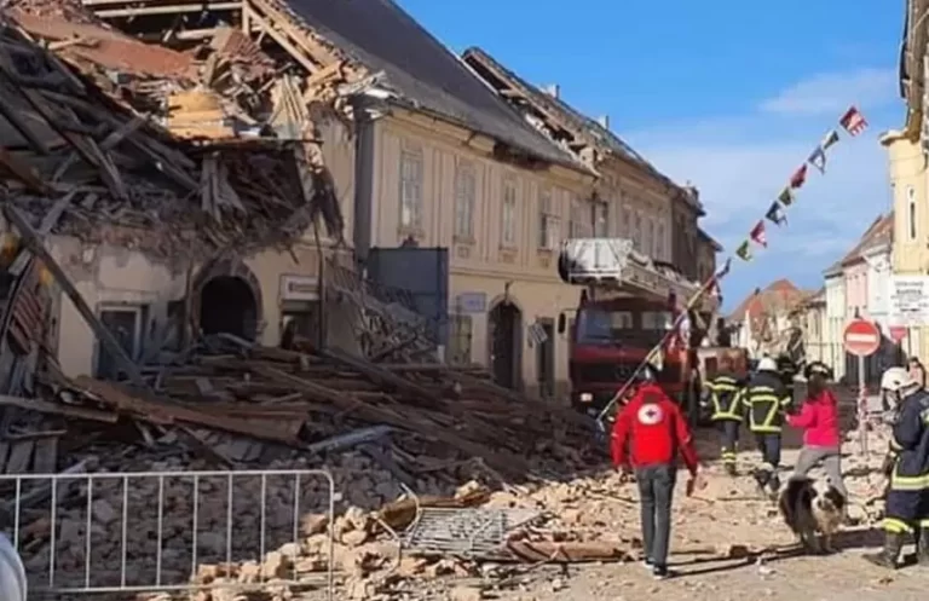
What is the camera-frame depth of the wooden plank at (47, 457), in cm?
1303.1
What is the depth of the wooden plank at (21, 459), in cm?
1275.8
